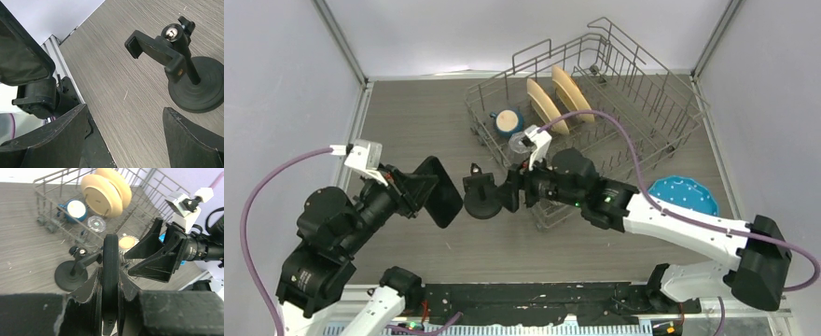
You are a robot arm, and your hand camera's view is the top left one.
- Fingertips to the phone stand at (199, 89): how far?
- 23.4 centimeters
